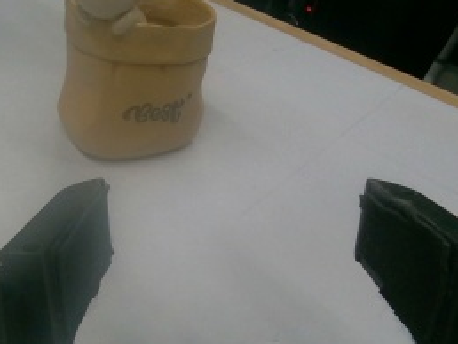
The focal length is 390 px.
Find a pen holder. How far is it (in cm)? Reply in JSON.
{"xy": [130, 101], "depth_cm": 19.9}
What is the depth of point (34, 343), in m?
0.070
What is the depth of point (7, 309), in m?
0.065
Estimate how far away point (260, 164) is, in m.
0.244
